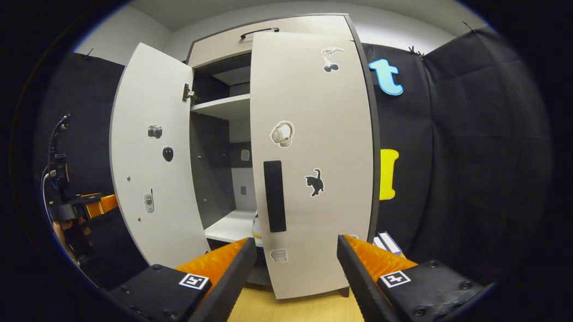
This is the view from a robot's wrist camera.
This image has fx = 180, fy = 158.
Query: As seen in the photo, which lies farther from the camera: the white box seen at (388,243) or the surface at (242,88)?
Result: surface at (242,88)
Query: distance camera the surface at (187,160)
Use cm. Digits only.
Result: 43.4
Query: Determine the additional camera distance of the surface at (250,153) over the surface at (170,206). Use cm. Digits only.
Result: 37.6
Query: What's the camera depth reading for the surface at (315,60), in cm? Digits only.
Result: 32.9
Query: Would you say the surface at (166,142) sits under 80 centimeters away from the camera?
Result: Yes
